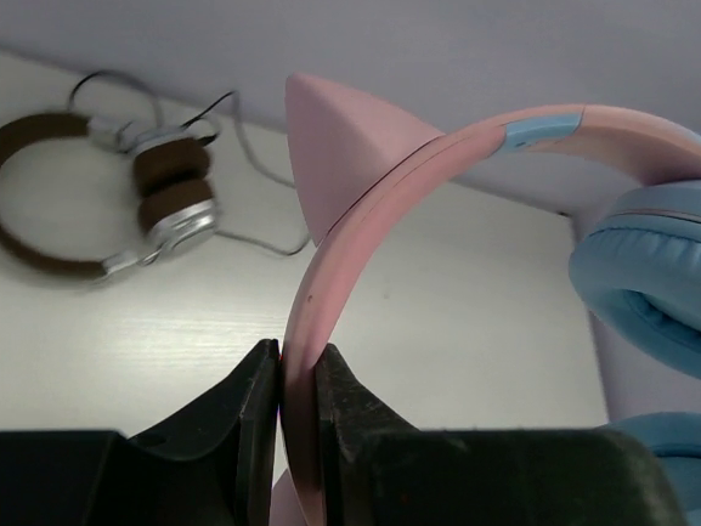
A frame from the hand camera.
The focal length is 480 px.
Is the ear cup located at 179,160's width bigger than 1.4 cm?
yes
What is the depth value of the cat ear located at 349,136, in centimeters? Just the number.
13.0
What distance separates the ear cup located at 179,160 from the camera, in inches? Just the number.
16.4
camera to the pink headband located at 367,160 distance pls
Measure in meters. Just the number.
0.125
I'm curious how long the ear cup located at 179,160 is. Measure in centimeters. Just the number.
6.8
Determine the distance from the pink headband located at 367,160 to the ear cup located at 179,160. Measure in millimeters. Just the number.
332
